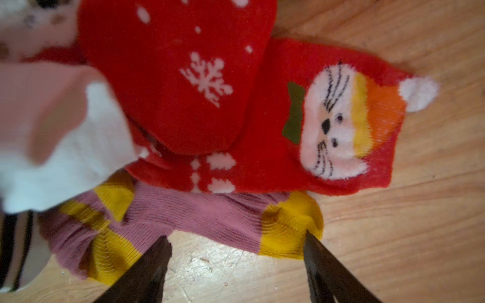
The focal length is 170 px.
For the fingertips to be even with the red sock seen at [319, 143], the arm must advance 2.9 cm.
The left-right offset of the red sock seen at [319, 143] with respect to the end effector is 4.8 cm to the right.
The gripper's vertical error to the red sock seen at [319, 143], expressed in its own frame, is 4.5 cm up.
